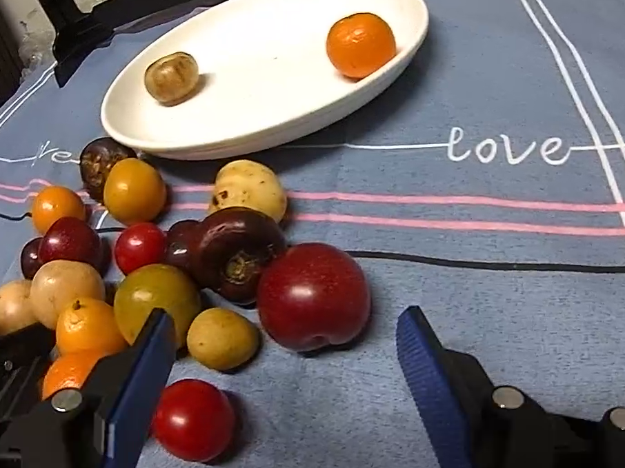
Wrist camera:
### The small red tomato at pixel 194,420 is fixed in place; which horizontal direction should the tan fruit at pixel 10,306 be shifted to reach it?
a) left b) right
b)

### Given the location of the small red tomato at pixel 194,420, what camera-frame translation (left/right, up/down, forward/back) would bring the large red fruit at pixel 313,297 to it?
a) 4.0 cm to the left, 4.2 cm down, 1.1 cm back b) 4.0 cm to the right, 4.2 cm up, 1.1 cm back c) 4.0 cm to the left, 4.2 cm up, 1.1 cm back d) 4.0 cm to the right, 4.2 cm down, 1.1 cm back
a)

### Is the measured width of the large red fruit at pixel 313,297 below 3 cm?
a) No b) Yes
a)

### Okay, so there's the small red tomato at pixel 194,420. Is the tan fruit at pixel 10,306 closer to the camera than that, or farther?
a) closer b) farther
b)

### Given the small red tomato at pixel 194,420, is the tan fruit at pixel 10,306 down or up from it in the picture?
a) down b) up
b)

